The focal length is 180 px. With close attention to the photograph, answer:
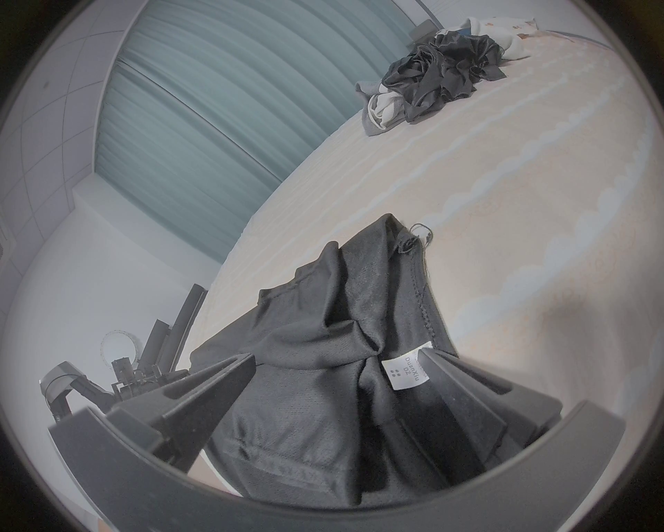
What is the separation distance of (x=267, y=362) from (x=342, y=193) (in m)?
0.256

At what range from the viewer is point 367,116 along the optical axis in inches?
12.67

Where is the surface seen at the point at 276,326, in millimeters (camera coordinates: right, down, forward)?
(-58, 63, 178)

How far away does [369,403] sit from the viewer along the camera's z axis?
3.15 inches

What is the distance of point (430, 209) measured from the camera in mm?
132

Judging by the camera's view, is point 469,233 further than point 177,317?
No

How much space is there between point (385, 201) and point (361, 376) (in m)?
0.165

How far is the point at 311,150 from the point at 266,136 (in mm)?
411

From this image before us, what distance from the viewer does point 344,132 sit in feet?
2.187

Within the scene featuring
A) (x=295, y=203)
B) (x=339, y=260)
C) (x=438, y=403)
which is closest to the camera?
(x=438, y=403)

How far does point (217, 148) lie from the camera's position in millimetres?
1277

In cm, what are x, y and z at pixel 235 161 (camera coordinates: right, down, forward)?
(-88.5, -96.9, 138.6)

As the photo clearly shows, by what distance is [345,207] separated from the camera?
240 millimetres

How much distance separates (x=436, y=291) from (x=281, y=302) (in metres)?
0.154

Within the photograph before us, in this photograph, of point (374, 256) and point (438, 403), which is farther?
point (374, 256)

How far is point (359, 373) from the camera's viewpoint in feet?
0.307

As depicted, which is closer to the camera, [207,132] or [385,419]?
[385,419]

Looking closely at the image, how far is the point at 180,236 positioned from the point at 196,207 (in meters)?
0.670

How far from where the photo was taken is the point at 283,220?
1.520 ft

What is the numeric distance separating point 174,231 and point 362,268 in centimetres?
287.1

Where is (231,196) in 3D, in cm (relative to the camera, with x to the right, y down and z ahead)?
(-104.9, -73.0, 165.7)

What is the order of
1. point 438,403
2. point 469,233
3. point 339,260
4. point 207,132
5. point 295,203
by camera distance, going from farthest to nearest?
point 207,132, point 295,203, point 339,260, point 469,233, point 438,403

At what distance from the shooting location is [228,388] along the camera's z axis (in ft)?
0.216
